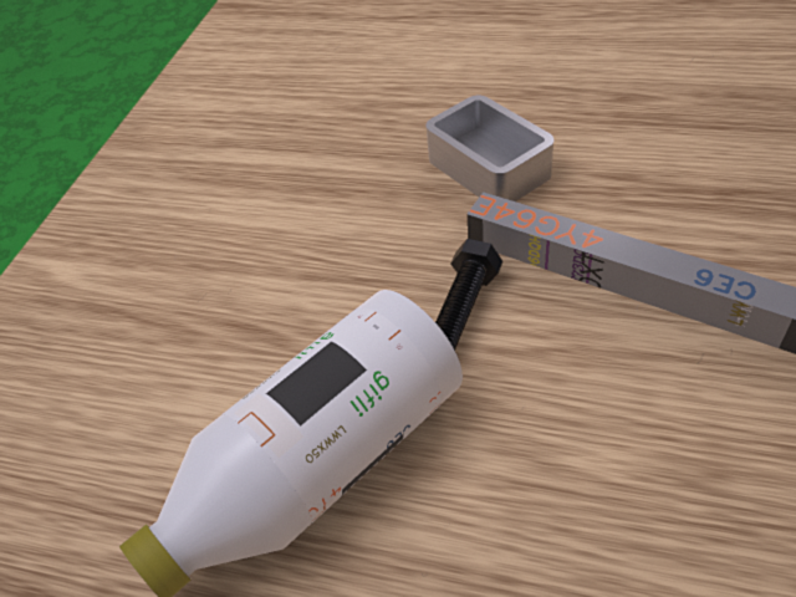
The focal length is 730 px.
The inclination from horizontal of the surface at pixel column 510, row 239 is 90°.
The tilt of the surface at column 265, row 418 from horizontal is 0°.
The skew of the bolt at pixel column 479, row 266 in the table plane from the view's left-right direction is 69°.
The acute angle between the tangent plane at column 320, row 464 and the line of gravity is 33°.
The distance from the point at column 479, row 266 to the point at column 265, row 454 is 17.1 cm.
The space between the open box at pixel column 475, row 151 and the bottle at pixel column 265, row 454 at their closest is 12.8 cm.
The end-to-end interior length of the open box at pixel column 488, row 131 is 6.5 cm.
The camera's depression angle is 48°.
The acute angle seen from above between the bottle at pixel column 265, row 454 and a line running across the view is 44°.
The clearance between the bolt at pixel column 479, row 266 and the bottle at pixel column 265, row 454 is 0.8 cm.
